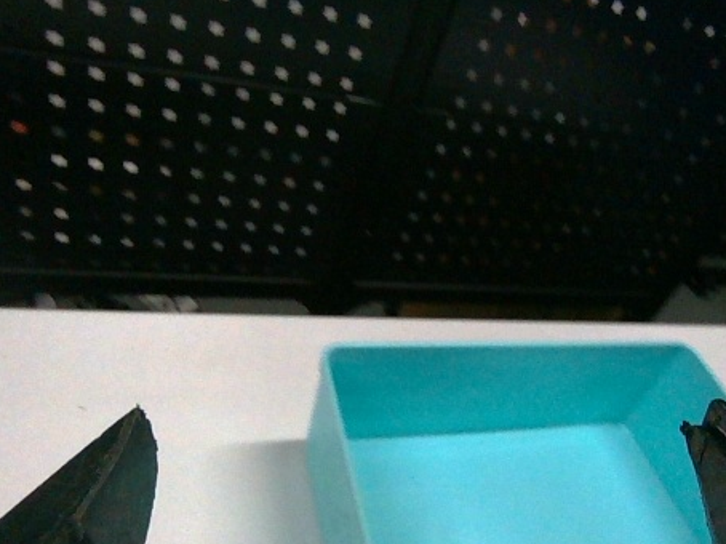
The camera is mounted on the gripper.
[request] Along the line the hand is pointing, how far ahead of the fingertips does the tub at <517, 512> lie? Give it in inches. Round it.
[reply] 10 in more.
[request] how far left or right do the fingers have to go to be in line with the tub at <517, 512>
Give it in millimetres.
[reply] 102 mm to the right to line up with the tub at <517, 512>.
